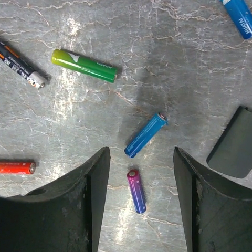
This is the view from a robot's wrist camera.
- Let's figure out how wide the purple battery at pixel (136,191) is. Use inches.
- 0.4 inches
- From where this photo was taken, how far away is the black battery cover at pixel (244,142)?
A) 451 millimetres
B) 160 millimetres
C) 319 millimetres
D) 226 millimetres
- B
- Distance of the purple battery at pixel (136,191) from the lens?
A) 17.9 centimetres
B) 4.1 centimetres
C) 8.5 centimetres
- A
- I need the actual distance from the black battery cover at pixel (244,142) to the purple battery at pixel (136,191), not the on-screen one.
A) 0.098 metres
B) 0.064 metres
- A
